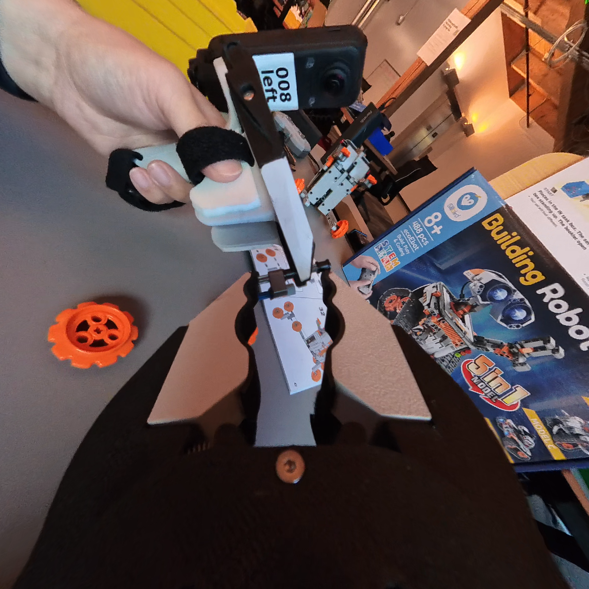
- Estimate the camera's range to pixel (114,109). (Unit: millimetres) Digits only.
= 141
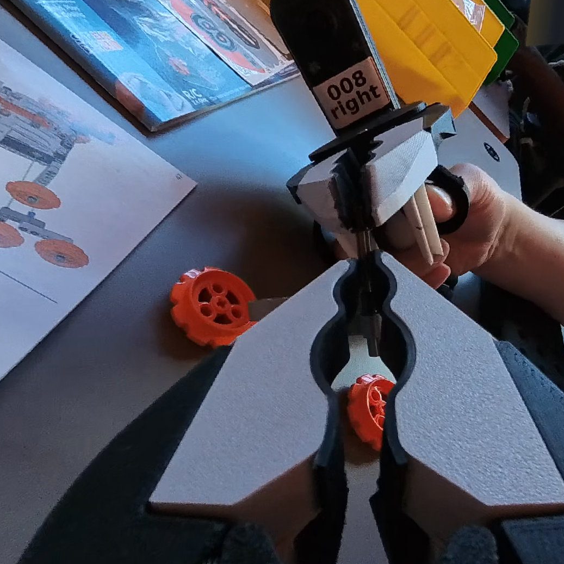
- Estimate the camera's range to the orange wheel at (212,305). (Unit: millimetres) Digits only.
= 198
